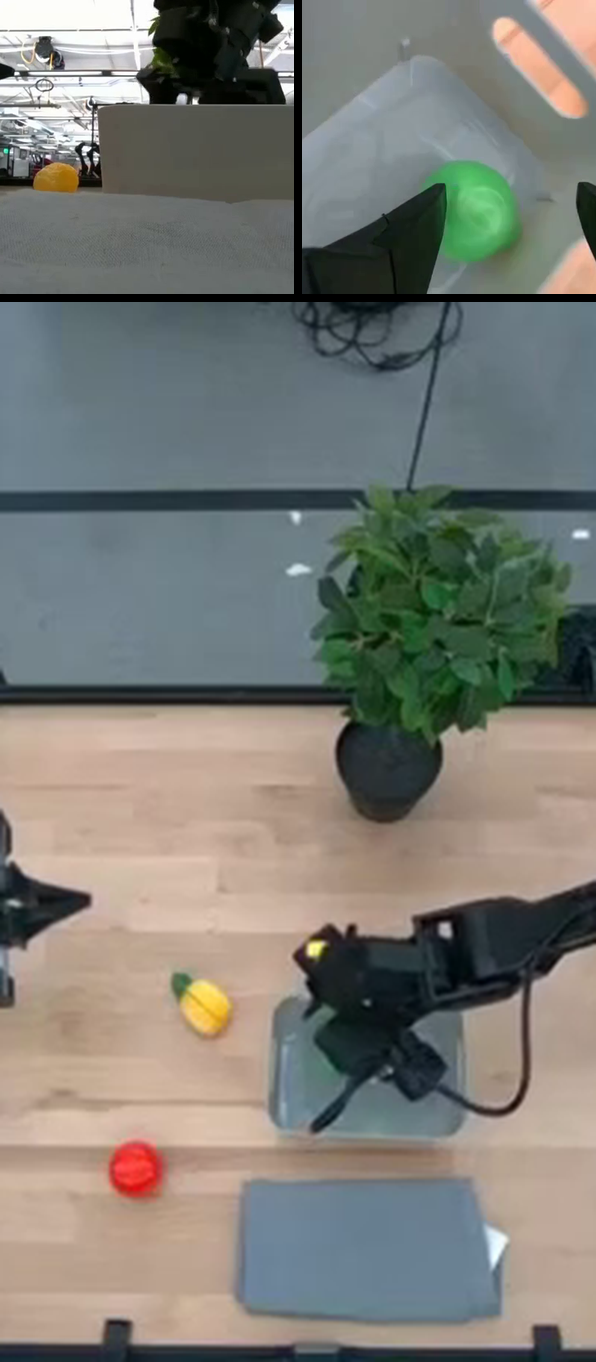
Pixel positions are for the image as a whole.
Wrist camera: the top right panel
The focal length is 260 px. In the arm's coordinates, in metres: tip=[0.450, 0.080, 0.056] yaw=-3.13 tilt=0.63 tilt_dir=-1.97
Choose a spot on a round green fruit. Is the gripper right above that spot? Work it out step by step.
Round green fruit: pixel (471, 210)
Spot straight below the gripper: (495, 194)
Gap right in the picture ≈ -0.011 m
Gap up in the picture ≈ -0.007 m
Picture right, in the arm's axes = (cos(yaw), sin(yaw)) = (cos(-3.13), sin(-3.13)) = (-1.000, -0.012)
Picture up, in the arm's axes = (-sin(yaw), cos(yaw)) = (0.012, -1.000)
Move = gap right × picture right + gap up × picture up = -0.011 × (-1.000, -0.012) + (-0.007) × (0.012, -1.000) = (0.011, 0.007) m
New position = tip + move = (0.450, 0.080) + (0.011, 0.007) = (0.461, 0.087) m
Distance to move = √(0.011² + 0.007²) = 0.013 m
Lined up (within 0.02 m)? 0.013 < 0.02, so yes
